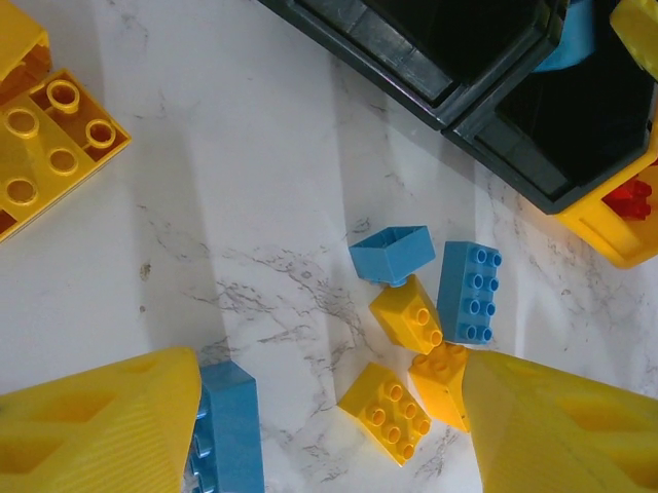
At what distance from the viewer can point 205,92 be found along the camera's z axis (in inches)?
7.22

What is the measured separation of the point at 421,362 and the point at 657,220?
9.92 inches

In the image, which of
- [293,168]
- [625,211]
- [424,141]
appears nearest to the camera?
[293,168]

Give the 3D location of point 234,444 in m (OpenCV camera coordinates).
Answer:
(-0.037, 0.080, 0.160)

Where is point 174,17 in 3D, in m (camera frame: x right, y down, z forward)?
(-0.068, -0.100, 0.176)

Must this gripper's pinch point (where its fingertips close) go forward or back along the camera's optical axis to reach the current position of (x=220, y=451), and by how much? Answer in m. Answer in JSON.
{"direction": "forward", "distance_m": 0.062}

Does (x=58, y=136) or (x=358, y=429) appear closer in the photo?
(x=58, y=136)

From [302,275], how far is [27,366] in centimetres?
12.1

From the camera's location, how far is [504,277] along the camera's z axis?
0.300 metres

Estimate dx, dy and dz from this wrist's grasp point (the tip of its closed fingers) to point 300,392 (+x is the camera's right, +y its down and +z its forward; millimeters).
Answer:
(-15, 48, 116)

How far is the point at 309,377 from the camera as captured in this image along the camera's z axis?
21.4 centimetres

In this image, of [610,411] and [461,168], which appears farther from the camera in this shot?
[461,168]

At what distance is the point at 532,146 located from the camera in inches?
9.50

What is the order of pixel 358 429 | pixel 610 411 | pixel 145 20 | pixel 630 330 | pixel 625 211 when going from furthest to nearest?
pixel 630 330 > pixel 625 211 > pixel 358 429 > pixel 145 20 > pixel 610 411

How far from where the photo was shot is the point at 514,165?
0.251 m

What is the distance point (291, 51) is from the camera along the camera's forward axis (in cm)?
20.6

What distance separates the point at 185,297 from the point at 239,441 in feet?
0.213

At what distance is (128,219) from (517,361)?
15.3 centimetres

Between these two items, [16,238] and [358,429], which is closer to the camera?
[16,238]

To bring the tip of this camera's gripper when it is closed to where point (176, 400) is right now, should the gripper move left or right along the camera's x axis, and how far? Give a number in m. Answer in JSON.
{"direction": "left", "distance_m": 0.032}

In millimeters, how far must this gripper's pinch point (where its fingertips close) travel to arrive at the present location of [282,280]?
113

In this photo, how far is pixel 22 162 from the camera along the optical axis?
0.132 metres

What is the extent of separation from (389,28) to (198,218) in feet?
0.404

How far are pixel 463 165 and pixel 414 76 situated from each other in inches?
3.71

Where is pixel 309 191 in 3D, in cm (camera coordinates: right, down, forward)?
(-0.9, -2.8, 21.3)

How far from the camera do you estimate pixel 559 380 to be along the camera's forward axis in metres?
0.074

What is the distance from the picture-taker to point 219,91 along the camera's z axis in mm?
187
